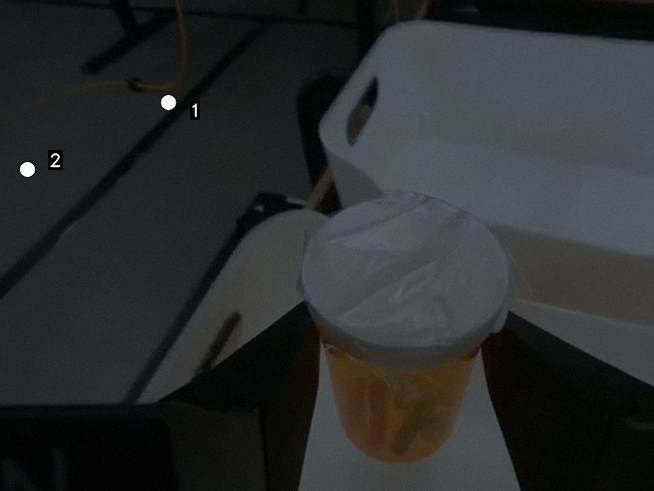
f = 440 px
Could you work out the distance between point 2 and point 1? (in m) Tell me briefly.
Estimated: 0.62 meters.
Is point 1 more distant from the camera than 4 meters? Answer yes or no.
no
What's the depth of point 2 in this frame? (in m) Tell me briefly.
Approximately 1.86 meters.
